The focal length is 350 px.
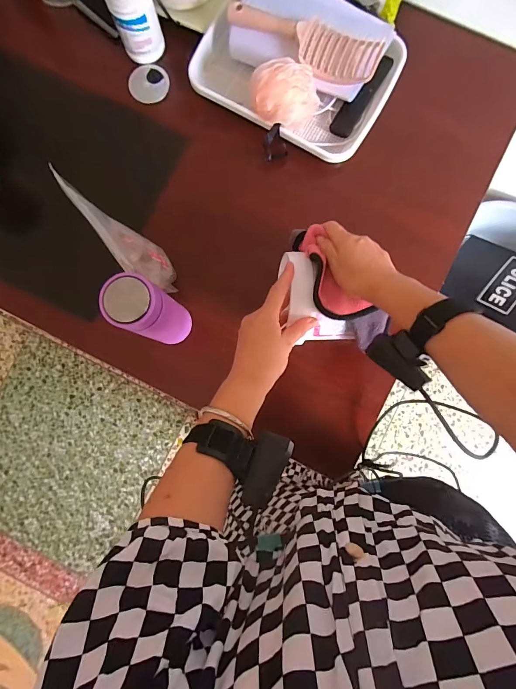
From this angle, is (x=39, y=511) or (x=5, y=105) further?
(x=39, y=511)

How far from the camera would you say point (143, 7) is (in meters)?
0.53

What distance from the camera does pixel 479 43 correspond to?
24.66 inches

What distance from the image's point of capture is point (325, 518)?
32.0 cm

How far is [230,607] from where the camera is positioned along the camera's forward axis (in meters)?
0.27

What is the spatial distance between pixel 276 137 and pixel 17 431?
1.36 m

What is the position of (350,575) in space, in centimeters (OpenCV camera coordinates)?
(6.5, 16.3, 24.5)

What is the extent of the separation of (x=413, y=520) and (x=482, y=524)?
132 mm

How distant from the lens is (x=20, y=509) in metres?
1.29

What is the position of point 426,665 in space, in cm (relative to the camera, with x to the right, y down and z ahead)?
(8.6, 16.3, 17.7)

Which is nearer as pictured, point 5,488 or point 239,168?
point 239,168

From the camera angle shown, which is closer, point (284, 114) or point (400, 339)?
point (400, 339)

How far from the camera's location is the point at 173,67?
1.963 ft

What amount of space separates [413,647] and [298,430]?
1.360 ft

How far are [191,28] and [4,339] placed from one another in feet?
4.05

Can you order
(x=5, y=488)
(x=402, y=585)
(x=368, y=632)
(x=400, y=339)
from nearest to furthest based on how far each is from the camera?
1. (x=368, y=632)
2. (x=402, y=585)
3. (x=400, y=339)
4. (x=5, y=488)

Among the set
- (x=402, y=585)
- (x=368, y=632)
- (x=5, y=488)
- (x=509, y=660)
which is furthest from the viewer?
(x=5, y=488)

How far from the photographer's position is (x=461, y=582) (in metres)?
0.22

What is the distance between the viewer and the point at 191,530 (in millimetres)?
279

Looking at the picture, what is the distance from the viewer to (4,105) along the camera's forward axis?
0.67 m

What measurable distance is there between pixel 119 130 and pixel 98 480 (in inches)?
45.98

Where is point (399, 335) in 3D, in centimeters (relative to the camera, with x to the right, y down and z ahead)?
(14.6, -0.9, 35.9)

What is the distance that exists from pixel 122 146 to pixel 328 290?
48.1 centimetres
